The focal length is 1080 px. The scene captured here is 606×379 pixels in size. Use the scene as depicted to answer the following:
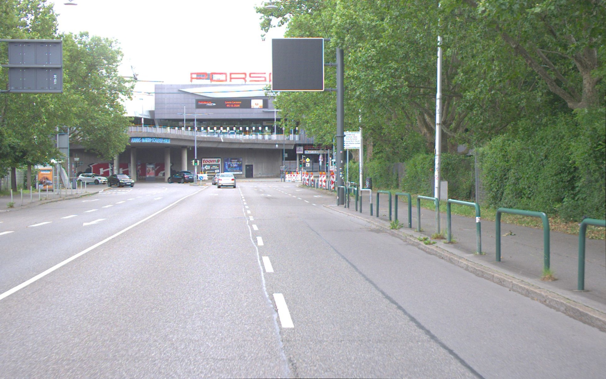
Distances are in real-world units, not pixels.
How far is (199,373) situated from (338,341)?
1963mm

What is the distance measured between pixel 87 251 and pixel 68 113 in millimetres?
50424

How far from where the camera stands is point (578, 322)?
11.5 m

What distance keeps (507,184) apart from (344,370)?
90.0ft

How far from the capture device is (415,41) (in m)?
39.6

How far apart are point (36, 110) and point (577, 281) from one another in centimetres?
5833

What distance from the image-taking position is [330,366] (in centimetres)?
877

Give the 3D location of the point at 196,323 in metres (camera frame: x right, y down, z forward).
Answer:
(-1.07, 1.40, 11.01)

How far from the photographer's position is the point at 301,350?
370 inches

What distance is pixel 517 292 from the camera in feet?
46.9

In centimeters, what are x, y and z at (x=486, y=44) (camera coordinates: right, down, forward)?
(664, -503, 3875)

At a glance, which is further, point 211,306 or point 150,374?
point 211,306

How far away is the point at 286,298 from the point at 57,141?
5908 cm

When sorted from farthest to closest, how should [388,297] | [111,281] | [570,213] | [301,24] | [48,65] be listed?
[301,24] → [48,65] → [570,213] → [111,281] → [388,297]

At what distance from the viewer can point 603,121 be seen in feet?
82.7

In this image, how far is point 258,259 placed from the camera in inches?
760

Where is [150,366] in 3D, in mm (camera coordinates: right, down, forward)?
(-1186, 1417, 8522)

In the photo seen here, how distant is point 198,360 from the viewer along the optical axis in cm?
892

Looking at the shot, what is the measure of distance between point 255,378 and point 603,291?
266 inches

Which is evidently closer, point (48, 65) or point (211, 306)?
point (211, 306)

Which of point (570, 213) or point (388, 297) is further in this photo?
point (570, 213)

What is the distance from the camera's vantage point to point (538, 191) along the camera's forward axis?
3157 cm

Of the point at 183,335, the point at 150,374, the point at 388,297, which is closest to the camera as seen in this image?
the point at 150,374
